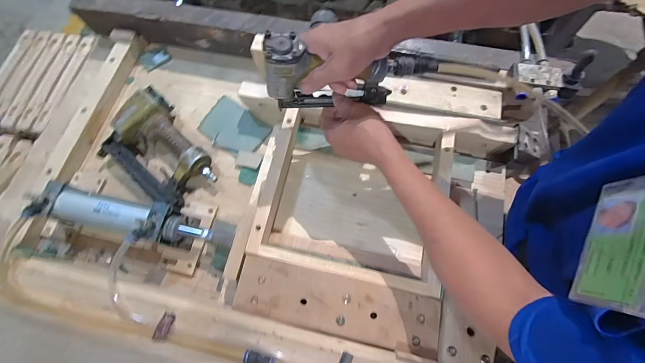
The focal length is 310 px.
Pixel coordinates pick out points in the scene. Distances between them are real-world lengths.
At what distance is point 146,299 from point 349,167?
14.65 inches

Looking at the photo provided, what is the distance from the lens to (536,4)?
340 millimetres

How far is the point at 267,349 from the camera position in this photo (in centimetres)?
40.6

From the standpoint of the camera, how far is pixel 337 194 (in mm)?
555

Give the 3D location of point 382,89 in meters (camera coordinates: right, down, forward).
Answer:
(0.095, -0.146, 0.498)

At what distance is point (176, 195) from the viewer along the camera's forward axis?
0.562 meters

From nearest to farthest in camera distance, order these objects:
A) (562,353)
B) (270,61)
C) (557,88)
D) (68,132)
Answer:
1. (562,353)
2. (270,61)
3. (557,88)
4. (68,132)

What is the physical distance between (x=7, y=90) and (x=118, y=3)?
1238 mm

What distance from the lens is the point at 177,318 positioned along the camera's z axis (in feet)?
1.385

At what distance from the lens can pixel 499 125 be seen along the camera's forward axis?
53.1cm

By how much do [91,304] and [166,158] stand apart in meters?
0.281

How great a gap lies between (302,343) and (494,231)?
0.354 m

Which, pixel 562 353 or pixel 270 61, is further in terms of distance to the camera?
pixel 270 61

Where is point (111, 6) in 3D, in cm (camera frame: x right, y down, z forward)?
(-42.9, -35.5, 63.9)

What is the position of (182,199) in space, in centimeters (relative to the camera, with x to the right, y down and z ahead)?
(-24.8, 3.2, 55.8)

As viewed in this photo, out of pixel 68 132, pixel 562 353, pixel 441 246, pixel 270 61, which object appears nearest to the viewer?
pixel 562 353

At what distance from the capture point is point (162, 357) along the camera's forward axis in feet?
1.191

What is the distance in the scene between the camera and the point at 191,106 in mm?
653

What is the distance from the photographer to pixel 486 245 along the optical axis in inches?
13.79

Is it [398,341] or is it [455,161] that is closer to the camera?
[398,341]

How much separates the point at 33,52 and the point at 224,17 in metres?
1.490

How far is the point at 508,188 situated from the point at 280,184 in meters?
0.407

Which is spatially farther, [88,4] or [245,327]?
[88,4]
